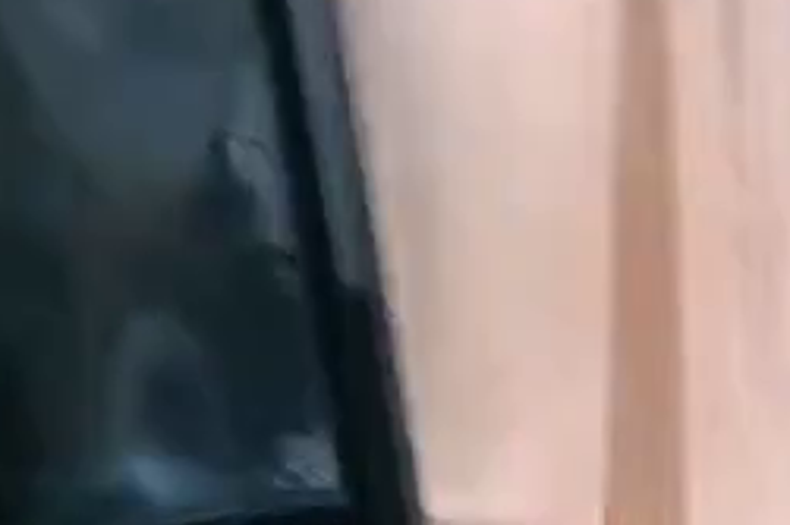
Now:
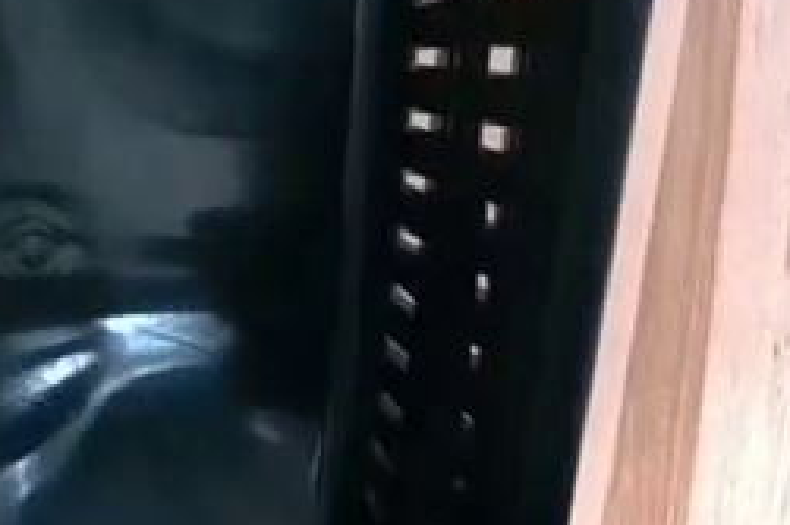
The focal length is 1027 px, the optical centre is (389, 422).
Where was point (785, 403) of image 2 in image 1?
[755, 298]
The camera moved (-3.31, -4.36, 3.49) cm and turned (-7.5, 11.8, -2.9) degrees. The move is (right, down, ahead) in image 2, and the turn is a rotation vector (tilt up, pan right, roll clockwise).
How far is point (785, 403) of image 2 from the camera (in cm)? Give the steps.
In image 1: (755, 298)
Lens distortion: small
With the camera's turn undone = (755, 298) rotated by (7.5, -11.8, 2.9) degrees = (544, 181)
Parallax in x = 544 - 785 = -241 px
Pixels from centre = 544 - 389 = 155 px
Depth = (focal length * move right - pixels from centre * move ahead) / parallax = (1027 * (-3.31) - 155 * 3.49) / (-241) = (-3399.37 - 540.95) / (-241) = -3940.32 / (-241) = 16.3 cm
